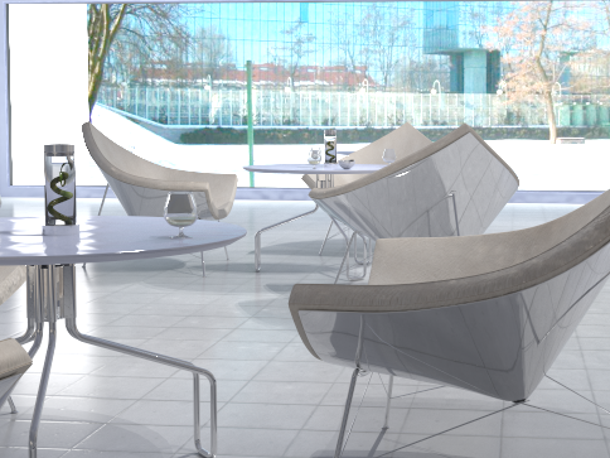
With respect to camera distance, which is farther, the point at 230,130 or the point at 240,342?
the point at 230,130

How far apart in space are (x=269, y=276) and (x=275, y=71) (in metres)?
7.07

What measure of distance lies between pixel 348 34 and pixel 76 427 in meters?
9.68

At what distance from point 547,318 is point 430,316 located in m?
0.24

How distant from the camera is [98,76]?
12.7 metres

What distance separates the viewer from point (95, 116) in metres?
12.8

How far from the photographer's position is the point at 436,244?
2.81 meters

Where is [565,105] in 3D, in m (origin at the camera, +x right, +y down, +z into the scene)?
(2.79, -1.32, 11.77)

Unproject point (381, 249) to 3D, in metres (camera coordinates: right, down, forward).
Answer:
(0.19, 0.05, 2.82)

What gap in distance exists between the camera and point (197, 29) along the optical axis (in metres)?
12.4

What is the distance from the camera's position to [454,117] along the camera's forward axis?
39.4 feet

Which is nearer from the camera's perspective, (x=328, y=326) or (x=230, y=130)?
(x=328, y=326)

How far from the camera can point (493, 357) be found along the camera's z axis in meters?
2.09

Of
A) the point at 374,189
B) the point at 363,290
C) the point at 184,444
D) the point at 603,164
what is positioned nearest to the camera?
the point at 363,290

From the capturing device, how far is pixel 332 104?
12.2 meters

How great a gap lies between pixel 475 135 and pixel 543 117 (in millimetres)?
7639

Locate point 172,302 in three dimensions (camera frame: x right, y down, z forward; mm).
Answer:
(-558, 308, 4798)

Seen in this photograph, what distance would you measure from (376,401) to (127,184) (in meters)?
2.71

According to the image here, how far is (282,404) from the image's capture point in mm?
3063

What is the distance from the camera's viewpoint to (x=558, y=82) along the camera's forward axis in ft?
38.6

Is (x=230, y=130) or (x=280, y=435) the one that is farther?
(x=230, y=130)

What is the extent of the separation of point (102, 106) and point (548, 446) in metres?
10.7

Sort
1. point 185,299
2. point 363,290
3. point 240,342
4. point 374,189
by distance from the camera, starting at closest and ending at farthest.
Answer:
point 363,290 < point 240,342 < point 374,189 < point 185,299
